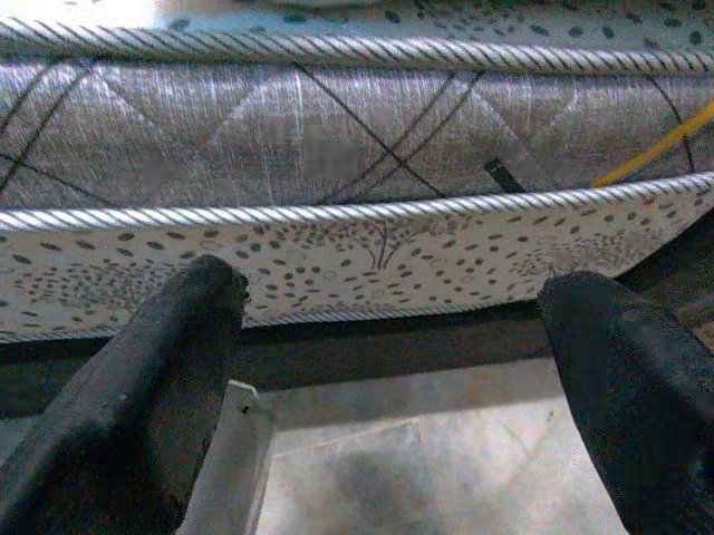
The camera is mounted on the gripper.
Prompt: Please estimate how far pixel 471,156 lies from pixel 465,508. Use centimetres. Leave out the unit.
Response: 43.7

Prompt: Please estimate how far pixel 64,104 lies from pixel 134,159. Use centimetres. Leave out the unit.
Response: 2.8

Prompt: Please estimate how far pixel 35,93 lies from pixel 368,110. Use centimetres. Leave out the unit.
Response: 11.9

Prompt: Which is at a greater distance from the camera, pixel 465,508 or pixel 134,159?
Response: pixel 465,508

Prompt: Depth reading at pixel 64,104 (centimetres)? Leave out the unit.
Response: 16.0

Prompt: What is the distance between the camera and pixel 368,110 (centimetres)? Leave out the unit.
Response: 18.0

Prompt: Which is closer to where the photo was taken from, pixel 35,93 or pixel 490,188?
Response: pixel 35,93

